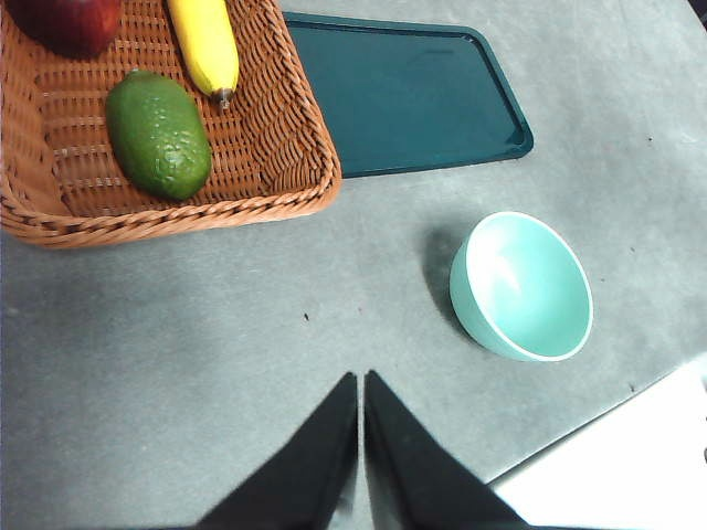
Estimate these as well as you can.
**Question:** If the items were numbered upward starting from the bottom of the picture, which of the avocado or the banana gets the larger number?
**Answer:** The banana

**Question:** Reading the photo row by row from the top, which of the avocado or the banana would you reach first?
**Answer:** The banana

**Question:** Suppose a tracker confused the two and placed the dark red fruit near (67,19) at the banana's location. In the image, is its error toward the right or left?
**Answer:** Right

